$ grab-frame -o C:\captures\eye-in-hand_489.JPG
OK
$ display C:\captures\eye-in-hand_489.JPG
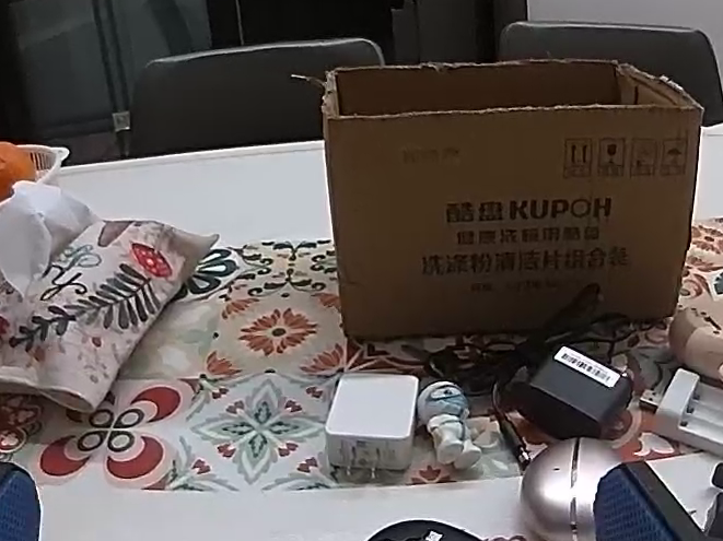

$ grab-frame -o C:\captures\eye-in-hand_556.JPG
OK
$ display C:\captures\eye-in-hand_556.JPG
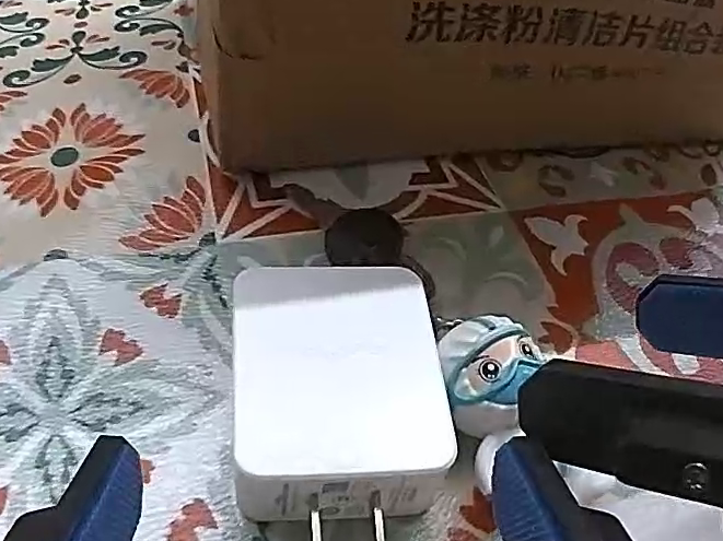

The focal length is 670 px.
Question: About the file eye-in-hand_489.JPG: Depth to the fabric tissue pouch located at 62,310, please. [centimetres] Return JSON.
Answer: {"estimate_cm": 39.6}

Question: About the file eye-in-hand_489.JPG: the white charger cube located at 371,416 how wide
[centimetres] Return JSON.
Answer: {"estimate_cm": 4.6}

